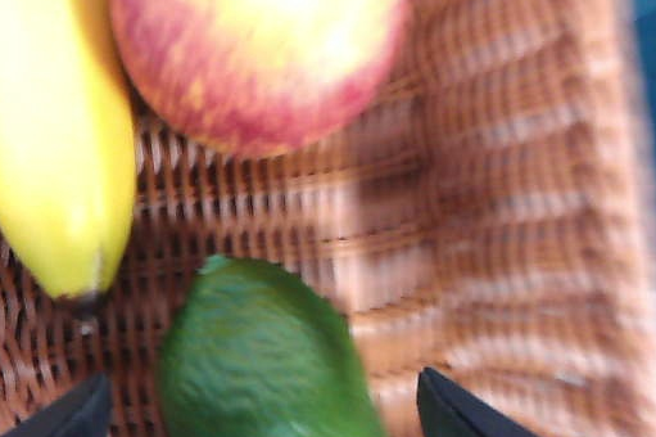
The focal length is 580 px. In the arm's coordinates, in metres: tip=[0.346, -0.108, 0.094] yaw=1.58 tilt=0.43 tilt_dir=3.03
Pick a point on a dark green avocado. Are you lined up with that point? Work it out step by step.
Dark green avocado: at (275, 419)
Going straight down, the gripper lands at: (268, 381)
Offset right in the picture ~ 0.001 m
Offset up in the picture ~ -0.008 m
Picture right, in the arm's axes = (cos(yaw), sin(yaw)) = (cos(1.58), sin(1.58)) = (-0.009, 1.000)
Picture up, in the arm's axes = (-sin(yaw), cos(yaw)) = (-1.000, -0.009)
Move = offset right * picture right + offset up * picture up = 0.001 * (-0.009, 1.000) + (-0.008) * (-1.000, -0.009) = (0.008, 0.001) m
Target = tip + move = (0.346, -0.108) + (0.008, 0.001) = (0.354, -0.107) m
Distance to move = sqrt(0.008**2 + 0.001**2) = 0.008 m
Lined up (within 0.02 m)? 0.008 < 0.02, so yes
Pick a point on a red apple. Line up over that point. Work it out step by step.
Red apple: at (257, 35)
Going straight down, the gripper lands at: (268, 381)
Offset right in the picture ~ -0.003 m
Offset up in the picture ~ 0.072 m
Picture right, in the arm's axes = (cos(yaw), sin(yaw)) = (cos(1.58), sin(1.58)) = (-0.009, 1.000)
Picture up, in the arm's axes = (-sin(yaw), cos(yaw)) = (-1.000, -0.009)
Move = offset right * picture right + offset up * picture up = -0.003 * (-0.009, 1.000) + 0.072 * (-1.000, -0.009) = (-0.072, -0.004) m
Target = tip + move = (0.346, -0.108) + (-0.072, -0.004) = (0.274, -0.112) m
Distance to move = sqrt((-0.072)**2 + (-0.004)**2) = 0.072 m
Lined up before the move (within 0.02 m)? 0.072 >= 0.02, so no
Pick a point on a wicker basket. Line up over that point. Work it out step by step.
Wicker basket: at (488, 234)
Going straight down, the gripper lands at: (268, 381)
Offset right in the picture ~ 0.064 m
Offset up in the picture ~ 0.035 m
Picture right, in the arm's axes = (cos(yaw), sin(yaw)) = (cos(1.58), sin(1.58)) = (-0.009, 1.000)
Picture up, in the arm's axes = (-sin(yaw), cos(yaw)) = (-1.000, -0.009)
Move = offset right * picture right + offset up * picture up = 0.064 * (-0.009, 1.000) + 0.035 * (-1.000, -0.009) = (-0.036, 0.064) m
Target = tip + move = (0.346, -0.108) + (-0.036, 0.064) = (0.310, -0.044) m
Distance to move = sqrt((-0.036)**2 + 0.064**2) = 0.073 m
Lined up before the move (within 0.02 m)? 0.073 >= 0.02, so no
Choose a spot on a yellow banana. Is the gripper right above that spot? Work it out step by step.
Yellow banana: at (37, 106)
Going straight down, the gripper lands at: (268, 381)
Offset right in the picture ~ -0.054 m
Offset up in the picture ~ 0.064 m
Picture right, in the arm's axes = (cos(yaw), sin(yaw)) = (cos(1.58), sin(1.58)) = (-0.009, 1.000)
Picture up, in the arm's axes = (-sin(yaw), cos(yaw)) = (-1.000, -0.009)
Move = offset right * picture right + offset up * picture up = -0.054 * (-0.009, 1.000) + 0.064 * (-1.000, -0.009) = (-0.064, -0.055) m
Target = tip + move = (0.346, -0.108) + (-0.064, -0.055) = (0.282, -0.163) m
Distance to move = sqrt((-0.064)**2 + (-0.055)**2) = 0.084 m
Lined up (within 0.02 m)? 0.084 >= 0.02, so no
